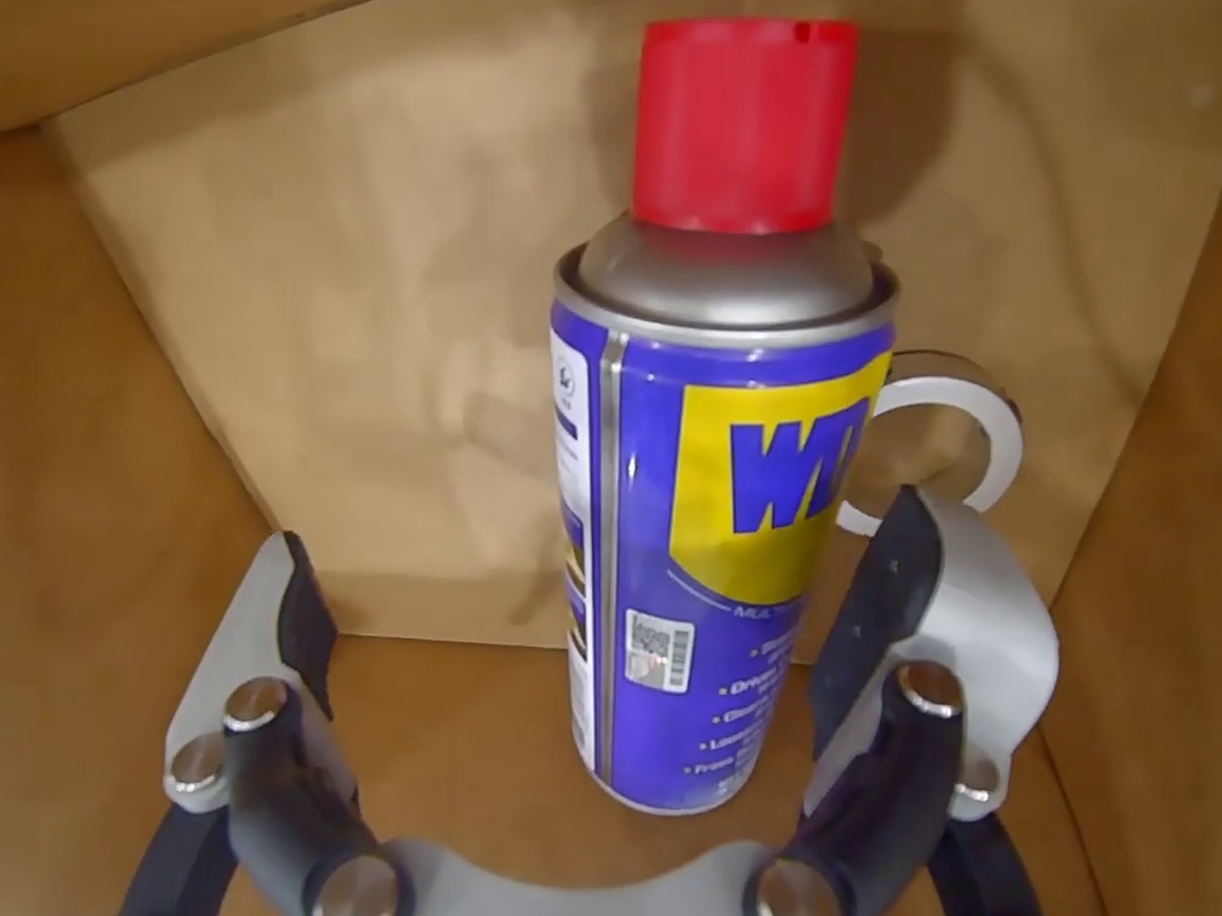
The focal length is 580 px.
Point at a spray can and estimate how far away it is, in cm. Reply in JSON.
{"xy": [721, 328], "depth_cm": 8.8}
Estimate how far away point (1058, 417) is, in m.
0.143
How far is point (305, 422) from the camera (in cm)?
20.1
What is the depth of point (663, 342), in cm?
9.0
